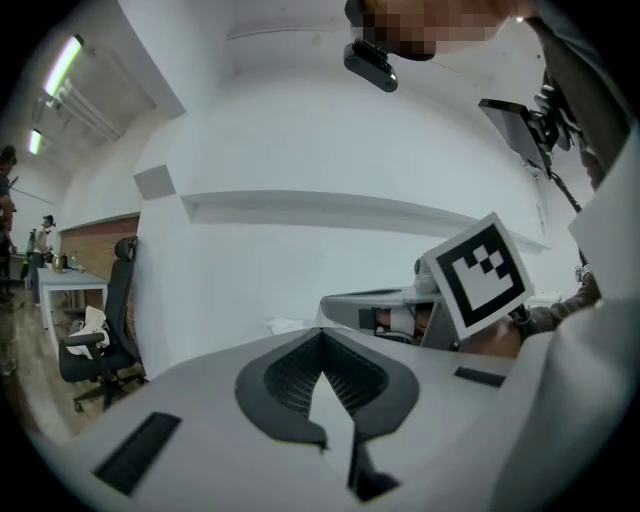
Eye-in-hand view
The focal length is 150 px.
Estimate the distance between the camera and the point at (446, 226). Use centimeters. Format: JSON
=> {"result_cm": 103.6}
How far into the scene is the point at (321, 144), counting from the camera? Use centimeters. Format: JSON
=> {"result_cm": 84.9}
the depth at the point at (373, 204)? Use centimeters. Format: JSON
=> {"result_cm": 93.4}
